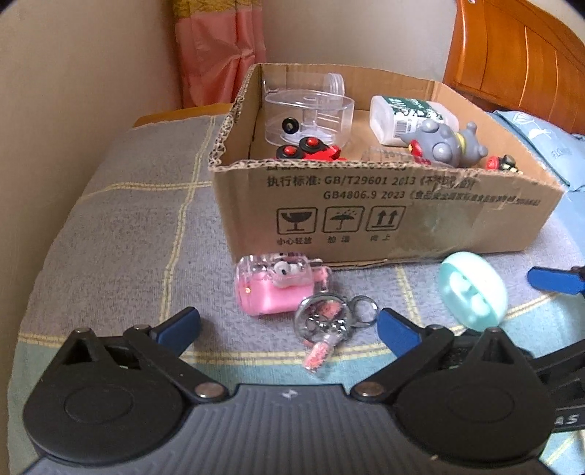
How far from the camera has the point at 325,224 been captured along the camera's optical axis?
0.141 m

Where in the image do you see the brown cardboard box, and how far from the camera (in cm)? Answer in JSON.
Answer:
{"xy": [384, 216], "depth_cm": 13.9}

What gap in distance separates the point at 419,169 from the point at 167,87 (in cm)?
67.5

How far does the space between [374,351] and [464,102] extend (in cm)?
29.6

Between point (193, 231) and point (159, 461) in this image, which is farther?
point (193, 231)

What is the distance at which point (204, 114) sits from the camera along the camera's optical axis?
328 millimetres

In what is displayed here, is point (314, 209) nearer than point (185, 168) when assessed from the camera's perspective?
Yes

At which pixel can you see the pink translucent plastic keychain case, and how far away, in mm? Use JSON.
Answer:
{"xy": [278, 287], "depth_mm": 143}

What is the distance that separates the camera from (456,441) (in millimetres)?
37

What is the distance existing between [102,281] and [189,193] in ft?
0.343

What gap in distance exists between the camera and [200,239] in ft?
0.620

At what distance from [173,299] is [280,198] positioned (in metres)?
0.094

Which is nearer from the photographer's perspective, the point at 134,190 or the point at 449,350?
the point at 449,350

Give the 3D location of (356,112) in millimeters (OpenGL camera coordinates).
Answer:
(86, 172, -316)

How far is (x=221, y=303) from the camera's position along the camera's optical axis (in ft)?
0.519

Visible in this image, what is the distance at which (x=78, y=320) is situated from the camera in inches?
5.45

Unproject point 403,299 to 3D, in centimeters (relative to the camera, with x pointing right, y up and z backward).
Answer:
(7.2, -3.5, -16.2)

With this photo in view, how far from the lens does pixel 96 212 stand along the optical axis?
0.666ft

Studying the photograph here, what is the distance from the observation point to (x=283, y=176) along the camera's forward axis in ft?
0.381
